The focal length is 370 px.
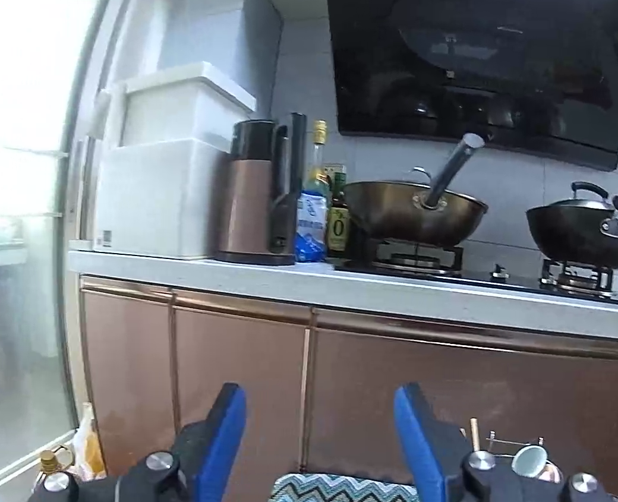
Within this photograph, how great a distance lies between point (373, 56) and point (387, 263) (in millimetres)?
560

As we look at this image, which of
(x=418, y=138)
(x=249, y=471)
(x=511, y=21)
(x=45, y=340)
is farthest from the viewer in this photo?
(x=418, y=138)

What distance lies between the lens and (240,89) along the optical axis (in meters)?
0.731

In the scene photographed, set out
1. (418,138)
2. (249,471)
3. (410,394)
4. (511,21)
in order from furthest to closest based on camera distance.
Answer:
1. (418,138)
2. (511,21)
3. (249,471)
4. (410,394)

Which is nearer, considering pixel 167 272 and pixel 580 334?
pixel 580 334

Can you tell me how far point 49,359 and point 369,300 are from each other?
36.42 inches

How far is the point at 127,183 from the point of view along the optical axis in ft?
2.115

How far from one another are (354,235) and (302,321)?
51.5 cm

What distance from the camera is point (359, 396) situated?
53.4cm

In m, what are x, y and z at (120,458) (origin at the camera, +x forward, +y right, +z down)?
(0.691, -0.464, 0.485)

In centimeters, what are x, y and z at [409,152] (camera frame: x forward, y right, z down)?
(106.7, 30.5, -30.7)

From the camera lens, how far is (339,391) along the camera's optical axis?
542mm

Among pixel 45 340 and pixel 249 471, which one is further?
pixel 45 340

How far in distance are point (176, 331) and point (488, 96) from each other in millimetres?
976

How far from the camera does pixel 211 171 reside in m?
0.659

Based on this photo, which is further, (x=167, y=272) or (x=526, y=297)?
(x=167, y=272)

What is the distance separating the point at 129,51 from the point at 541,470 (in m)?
1.335

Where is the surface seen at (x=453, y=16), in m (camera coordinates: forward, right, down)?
(0.694, 0.333, -0.573)

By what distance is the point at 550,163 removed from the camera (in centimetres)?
94.5

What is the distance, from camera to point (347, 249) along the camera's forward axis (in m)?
1.029

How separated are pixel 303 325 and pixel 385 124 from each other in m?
0.721

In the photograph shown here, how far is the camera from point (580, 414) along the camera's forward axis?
433 millimetres

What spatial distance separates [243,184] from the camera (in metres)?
0.629
